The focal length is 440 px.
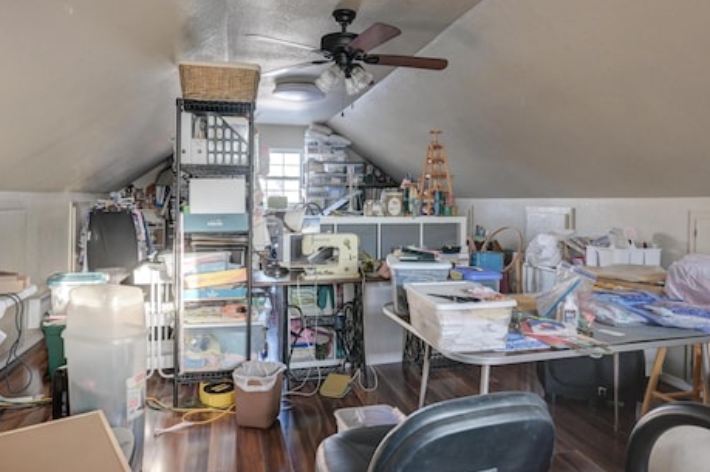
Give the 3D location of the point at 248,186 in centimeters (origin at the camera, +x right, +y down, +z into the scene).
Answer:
(-71, -33, 292)

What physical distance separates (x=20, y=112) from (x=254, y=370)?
1939mm

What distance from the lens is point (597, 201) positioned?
396 centimetres

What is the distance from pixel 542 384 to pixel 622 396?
469mm

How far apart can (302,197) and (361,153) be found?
1300 millimetres

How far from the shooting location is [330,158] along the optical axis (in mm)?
7583

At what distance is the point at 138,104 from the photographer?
3.57 m

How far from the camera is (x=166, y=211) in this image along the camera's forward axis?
23.2 ft

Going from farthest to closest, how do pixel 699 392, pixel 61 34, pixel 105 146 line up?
pixel 105 146, pixel 699 392, pixel 61 34

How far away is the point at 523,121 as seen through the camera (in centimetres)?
361

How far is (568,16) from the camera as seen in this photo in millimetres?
2424

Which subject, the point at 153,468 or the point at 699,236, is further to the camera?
the point at 699,236

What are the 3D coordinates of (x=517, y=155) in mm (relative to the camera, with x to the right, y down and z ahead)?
(1542, -774, 4182)

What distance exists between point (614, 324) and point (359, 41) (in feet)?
6.81

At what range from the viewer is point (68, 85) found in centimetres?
245

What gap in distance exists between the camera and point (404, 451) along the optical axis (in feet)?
3.04

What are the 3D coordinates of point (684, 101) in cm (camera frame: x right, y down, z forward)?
(182, -75, 242)

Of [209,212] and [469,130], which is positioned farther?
[469,130]

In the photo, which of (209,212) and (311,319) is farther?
(311,319)

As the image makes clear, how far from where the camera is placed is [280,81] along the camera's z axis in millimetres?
4562

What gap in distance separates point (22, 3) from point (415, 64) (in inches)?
83.9

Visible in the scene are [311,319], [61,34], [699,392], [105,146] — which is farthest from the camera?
[105,146]

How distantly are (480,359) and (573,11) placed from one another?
1995 mm
